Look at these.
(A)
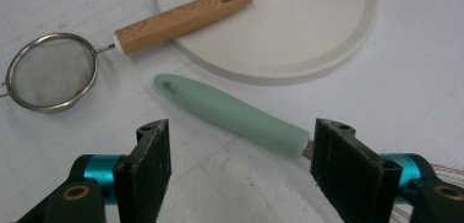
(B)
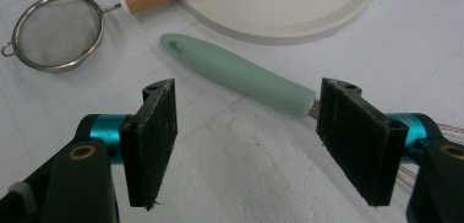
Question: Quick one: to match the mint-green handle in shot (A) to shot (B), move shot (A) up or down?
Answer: Up

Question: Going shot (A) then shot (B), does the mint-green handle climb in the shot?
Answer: Yes

